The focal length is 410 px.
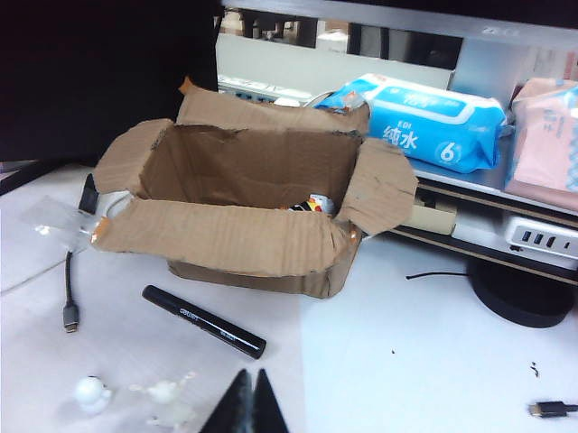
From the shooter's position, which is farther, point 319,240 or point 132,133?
point 132,133

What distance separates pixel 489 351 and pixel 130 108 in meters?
0.494

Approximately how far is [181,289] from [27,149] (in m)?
0.293

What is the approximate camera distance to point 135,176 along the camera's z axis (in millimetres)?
366

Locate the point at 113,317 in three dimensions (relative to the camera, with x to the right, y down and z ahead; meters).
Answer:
(-0.176, 0.099, 0.401)

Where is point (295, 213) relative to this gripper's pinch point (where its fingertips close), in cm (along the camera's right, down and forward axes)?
(1.0, -3.9, 23.5)

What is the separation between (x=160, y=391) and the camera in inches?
13.39

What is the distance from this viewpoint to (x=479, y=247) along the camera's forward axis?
45.7cm

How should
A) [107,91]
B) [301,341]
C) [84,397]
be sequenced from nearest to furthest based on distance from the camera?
1. [84,397]
2. [301,341]
3. [107,91]

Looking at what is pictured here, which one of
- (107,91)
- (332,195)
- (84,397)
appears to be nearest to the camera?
(84,397)

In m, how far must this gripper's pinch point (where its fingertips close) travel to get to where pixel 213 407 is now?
0.270

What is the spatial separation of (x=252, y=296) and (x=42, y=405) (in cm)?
20.0

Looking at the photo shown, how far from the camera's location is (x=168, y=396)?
0.337 metres

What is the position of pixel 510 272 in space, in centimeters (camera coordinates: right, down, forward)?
(23.9, 6.4, 45.5)

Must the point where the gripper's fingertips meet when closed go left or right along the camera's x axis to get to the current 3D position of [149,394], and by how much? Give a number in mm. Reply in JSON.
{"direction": "left", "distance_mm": 109}

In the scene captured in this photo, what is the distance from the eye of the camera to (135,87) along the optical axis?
512 mm

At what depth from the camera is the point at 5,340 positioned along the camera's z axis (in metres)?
0.373

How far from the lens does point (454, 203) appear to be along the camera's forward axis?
1.519ft

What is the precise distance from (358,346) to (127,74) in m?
0.409

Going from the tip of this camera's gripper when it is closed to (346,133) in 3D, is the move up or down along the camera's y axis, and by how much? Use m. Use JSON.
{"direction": "up", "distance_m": 0.115}

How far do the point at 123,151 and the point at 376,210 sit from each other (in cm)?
24.9

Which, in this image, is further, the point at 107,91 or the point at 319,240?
the point at 107,91

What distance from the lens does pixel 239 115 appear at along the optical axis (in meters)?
0.423

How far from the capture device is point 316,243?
0.314m

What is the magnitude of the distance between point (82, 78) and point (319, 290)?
14.59 inches

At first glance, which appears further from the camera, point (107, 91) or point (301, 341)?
point (107, 91)

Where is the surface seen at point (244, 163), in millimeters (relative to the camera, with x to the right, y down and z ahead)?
(-53, -54, 433)
